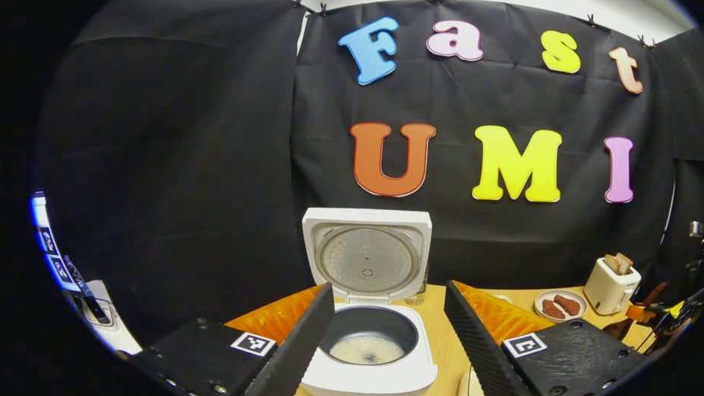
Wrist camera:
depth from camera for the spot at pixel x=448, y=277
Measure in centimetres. 80.5 centimetres
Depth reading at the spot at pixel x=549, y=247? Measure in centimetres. 63.9 centimetres
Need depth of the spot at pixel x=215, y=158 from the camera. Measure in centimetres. 68.9 centimetres
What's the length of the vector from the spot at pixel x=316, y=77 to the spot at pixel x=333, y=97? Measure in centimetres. 14.4 centimetres
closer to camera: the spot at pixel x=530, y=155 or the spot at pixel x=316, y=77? the spot at pixel x=530, y=155
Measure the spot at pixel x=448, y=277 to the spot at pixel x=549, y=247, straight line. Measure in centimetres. 40.6 centimetres
